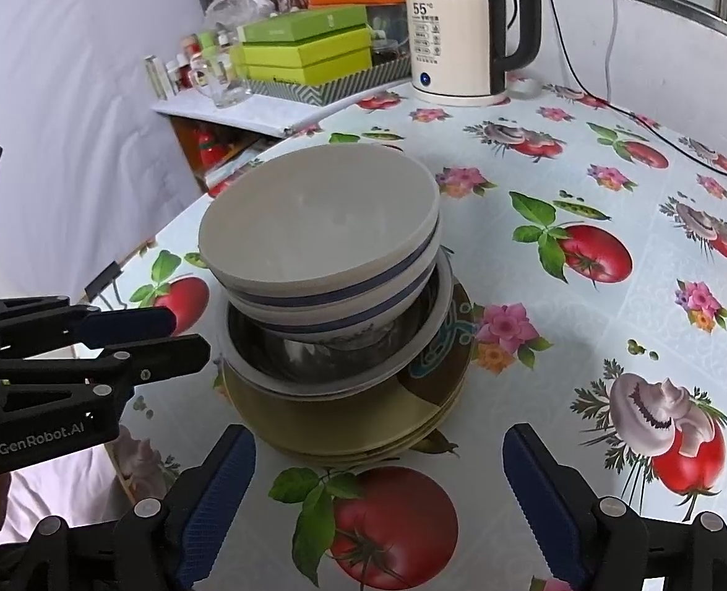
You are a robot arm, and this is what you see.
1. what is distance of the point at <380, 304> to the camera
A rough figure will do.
0.15 m
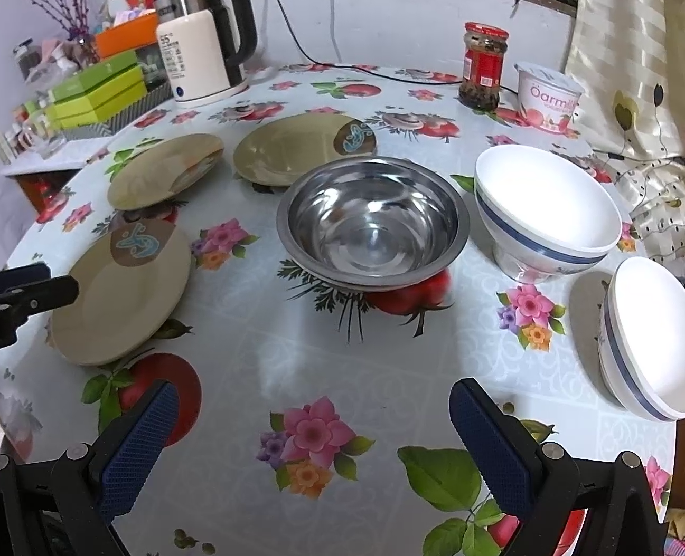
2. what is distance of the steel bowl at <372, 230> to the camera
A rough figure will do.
0.25 m
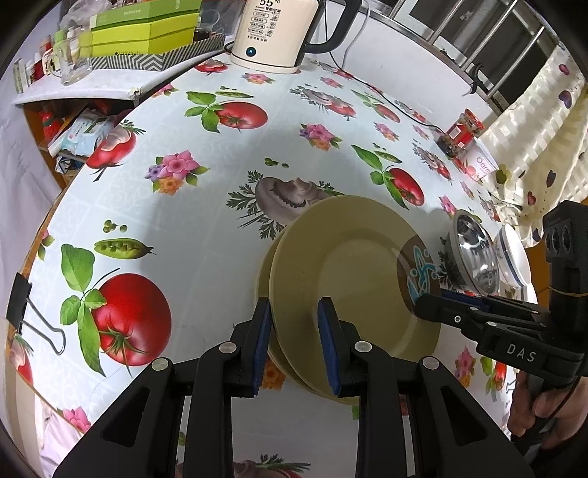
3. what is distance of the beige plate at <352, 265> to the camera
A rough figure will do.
0.15 m
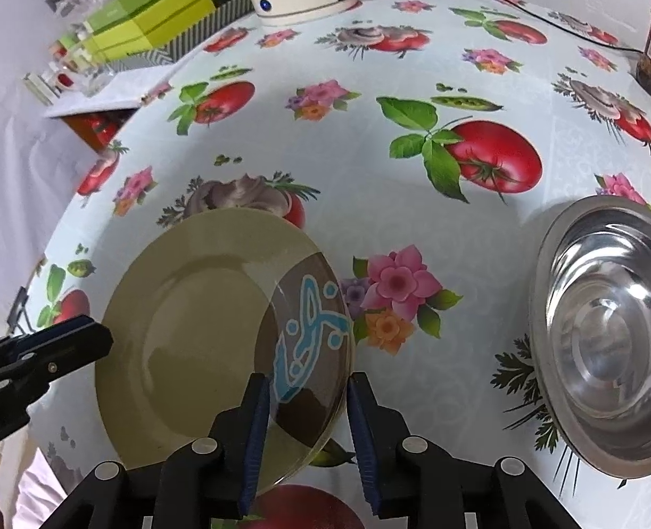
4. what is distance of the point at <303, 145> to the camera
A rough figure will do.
0.23 m
